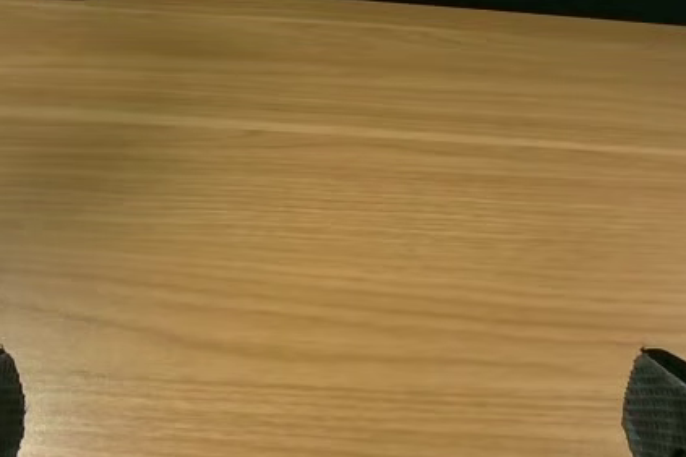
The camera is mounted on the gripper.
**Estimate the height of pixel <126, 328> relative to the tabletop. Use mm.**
0

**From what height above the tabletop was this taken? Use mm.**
230

